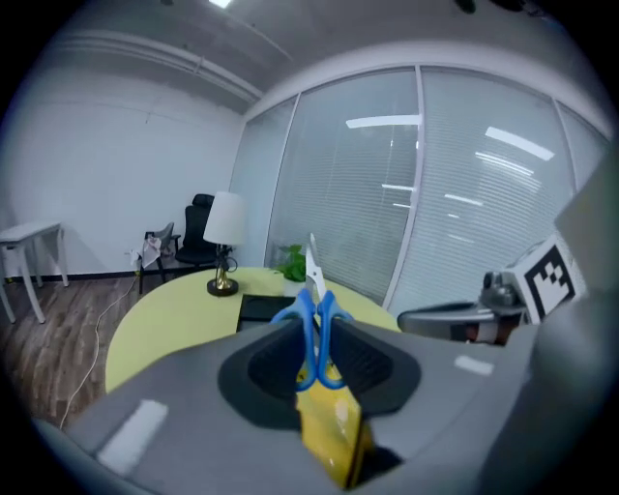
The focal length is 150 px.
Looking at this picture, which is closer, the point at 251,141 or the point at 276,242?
the point at 276,242

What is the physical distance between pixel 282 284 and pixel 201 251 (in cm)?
165.7

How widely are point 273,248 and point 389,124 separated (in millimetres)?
1294

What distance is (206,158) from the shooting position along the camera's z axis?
5.285 feet

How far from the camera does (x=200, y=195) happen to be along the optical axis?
168.7 cm

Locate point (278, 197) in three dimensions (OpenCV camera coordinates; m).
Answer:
(-0.300, -0.440, 1.245)

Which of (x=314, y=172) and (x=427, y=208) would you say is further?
(x=314, y=172)

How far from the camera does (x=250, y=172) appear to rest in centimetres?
153.8

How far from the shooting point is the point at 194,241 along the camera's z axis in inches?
65.59

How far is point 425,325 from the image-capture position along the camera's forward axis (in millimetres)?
121

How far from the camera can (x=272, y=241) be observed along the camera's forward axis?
1296 millimetres

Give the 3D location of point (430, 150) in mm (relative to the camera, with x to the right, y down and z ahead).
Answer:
(647, -526, 572)

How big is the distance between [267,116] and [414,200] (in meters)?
1.88

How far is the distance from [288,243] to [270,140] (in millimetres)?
1145

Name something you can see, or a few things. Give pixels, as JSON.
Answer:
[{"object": "scissors", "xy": [314, 325]}]

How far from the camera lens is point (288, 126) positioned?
1155 millimetres

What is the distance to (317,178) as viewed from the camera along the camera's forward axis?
3.285 feet

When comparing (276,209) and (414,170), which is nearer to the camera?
(414,170)
